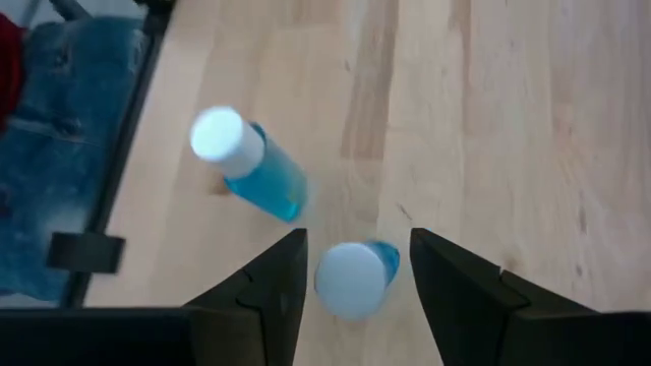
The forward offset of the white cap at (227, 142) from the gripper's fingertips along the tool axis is 0.027 metres.
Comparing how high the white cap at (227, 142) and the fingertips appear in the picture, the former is higher.
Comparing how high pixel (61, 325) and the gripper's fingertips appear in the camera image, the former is lower.
